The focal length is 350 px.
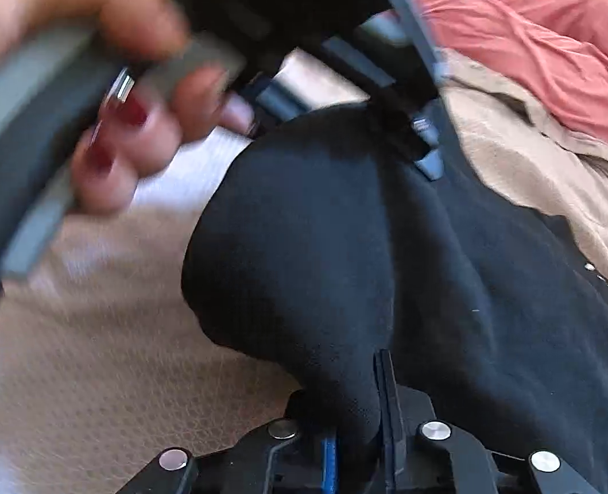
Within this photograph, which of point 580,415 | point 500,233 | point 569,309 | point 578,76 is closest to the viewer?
point 580,415

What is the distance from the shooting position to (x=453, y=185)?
0.185 m

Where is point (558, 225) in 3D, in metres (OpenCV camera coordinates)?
(0.185, -0.020, 0.211)

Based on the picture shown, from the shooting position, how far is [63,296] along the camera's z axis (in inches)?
5.20

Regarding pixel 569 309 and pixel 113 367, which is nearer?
pixel 113 367

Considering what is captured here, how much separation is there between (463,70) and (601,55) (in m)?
0.258

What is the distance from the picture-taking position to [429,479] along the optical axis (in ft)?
0.198

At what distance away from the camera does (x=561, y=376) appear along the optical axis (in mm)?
115

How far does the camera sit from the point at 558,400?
0.106 m

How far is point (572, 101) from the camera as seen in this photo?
14.05 inches

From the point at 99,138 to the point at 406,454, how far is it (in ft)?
0.329

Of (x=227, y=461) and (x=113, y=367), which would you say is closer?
(x=227, y=461)

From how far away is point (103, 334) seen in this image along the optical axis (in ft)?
0.418

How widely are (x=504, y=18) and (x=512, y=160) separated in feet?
1.166

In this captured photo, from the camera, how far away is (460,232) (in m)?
0.164

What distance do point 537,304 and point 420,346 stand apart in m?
0.071

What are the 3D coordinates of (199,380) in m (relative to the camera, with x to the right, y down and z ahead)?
(-0.041, 0.049, 0.123)

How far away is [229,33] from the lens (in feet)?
0.283

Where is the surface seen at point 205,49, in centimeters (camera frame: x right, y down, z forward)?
(-2.9, -5.4, 8.4)

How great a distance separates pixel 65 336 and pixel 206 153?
151 millimetres

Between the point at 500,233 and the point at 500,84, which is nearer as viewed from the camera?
the point at 500,233

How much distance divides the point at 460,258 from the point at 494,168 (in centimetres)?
17.9

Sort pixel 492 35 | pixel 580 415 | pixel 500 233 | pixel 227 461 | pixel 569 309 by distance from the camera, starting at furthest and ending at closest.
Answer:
pixel 492 35 > pixel 500 233 > pixel 569 309 > pixel 580 415 > pixel 227 461
